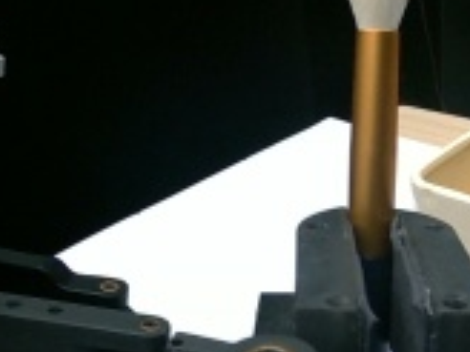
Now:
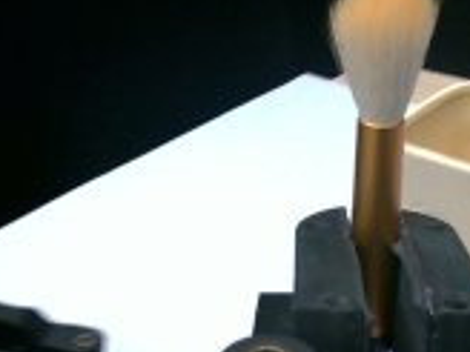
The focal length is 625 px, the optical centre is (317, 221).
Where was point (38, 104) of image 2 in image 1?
[67, 148]
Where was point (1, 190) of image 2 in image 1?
[29, 231]
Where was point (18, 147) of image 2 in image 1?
[47, 189]
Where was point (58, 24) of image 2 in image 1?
[89, 71]
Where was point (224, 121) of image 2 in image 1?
[251, 163]
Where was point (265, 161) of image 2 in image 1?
[291, 203]
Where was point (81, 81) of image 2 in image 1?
[109, 125]
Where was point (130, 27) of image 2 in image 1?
[157, 73]
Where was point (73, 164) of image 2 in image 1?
[99, 206]
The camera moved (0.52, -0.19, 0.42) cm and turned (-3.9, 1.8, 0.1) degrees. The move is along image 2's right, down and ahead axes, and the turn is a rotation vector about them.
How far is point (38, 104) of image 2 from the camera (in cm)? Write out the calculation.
Match in image 1: (67, 148)
Lens distortion: small
Corrected for the turn = (67, 148) rotated by (3.9, -1.8, -0.1) degrees = (41, 104)
Parallax in x = 41 − 38 = 3 px, too small to triangulate
Depth ≈ 115.8 cm
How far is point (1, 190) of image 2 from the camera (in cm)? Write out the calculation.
Match in image 1: (29, 231)
Lens distortion: small
Corrected for the turn = (29, 231) rotated by (3.9, -1.8, -0.1) degrees = (4, 189)
Parallax in x = 4 − 1 = 3 px, too small to triangulate
Depth ≈ 114.3 cm
